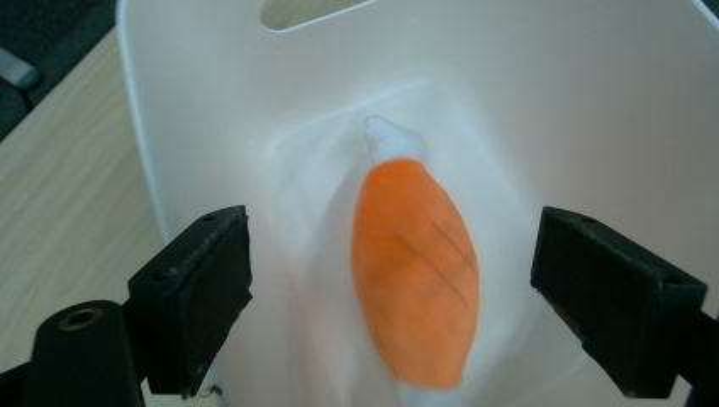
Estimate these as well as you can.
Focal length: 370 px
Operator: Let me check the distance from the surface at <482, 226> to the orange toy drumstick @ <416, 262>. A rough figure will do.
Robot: In the real scene, the surface at <482, 226> and the orange toy drumstick @ <416, 262> are separated by 3 inches, point to point.
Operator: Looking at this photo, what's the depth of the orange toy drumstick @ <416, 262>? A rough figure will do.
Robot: From the look of it, the orange toy drumstick @ <416, 262> is 8 inches from the camera.
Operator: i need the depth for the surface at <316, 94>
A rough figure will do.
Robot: The surface at <316, 94> lies at roughly 10 inches from the camera.
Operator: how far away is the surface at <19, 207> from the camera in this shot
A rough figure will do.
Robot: The distance from the camera to the surface at <19, 207> is 10 inches.
